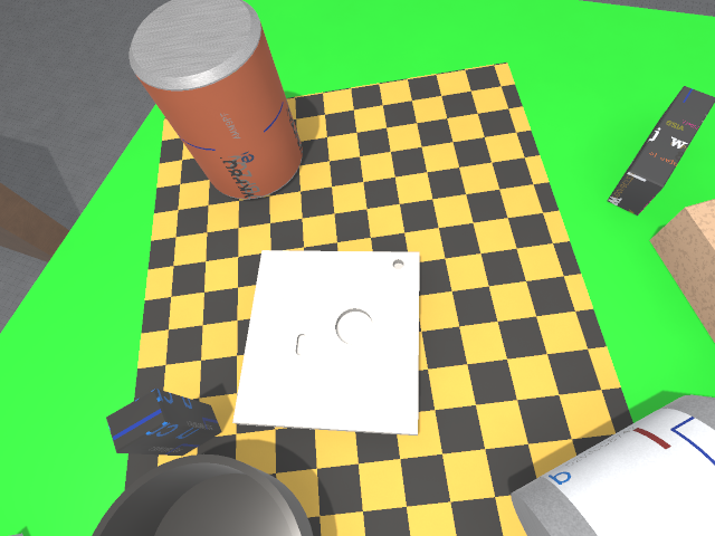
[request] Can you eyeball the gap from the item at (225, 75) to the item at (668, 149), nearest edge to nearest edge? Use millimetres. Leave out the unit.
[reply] 212
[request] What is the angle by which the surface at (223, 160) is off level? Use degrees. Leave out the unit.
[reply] 90
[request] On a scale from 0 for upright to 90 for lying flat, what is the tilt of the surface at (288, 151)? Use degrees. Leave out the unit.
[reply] 0
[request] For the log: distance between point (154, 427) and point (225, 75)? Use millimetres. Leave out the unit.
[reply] 174
